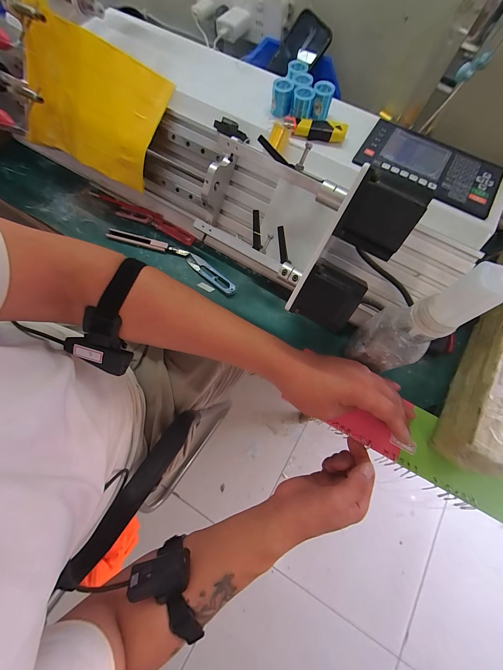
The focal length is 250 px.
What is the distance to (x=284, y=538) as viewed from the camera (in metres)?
0.290

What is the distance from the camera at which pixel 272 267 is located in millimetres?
271

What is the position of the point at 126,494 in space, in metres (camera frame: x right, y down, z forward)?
(-0.195, 0.251, 0.392)

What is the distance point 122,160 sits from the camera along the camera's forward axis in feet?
1.163

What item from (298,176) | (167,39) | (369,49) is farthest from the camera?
(369,49)

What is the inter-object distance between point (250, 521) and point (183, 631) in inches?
5.02

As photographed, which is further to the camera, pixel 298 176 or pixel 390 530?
pixel 390 530

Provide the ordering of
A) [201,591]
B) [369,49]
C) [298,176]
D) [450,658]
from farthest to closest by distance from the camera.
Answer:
1. [450,658]
2. [369,49]
3. [201,591]
4. [298,176]

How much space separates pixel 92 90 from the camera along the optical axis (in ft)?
1.130

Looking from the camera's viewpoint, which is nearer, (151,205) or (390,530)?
(151,205)

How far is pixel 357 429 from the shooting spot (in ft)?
1.074

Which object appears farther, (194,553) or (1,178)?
(1,178)

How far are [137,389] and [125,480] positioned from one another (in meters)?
0.145

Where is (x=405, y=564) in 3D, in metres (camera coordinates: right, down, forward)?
(0.504, 0.750, 0.818)

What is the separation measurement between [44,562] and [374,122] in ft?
1.896

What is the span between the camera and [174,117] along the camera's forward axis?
1.148ft

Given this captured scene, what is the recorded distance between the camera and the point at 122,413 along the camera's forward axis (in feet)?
1.220

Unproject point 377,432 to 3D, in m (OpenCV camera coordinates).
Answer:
(0.165, 0.127, 0.327)

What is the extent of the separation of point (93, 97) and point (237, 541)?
24.30 inches

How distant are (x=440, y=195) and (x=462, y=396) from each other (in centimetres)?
24.9

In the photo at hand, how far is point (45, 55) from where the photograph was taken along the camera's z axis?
34.3 centimetres

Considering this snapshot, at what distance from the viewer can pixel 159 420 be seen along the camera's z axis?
456 mm

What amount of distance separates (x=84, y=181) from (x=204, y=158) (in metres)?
0.271
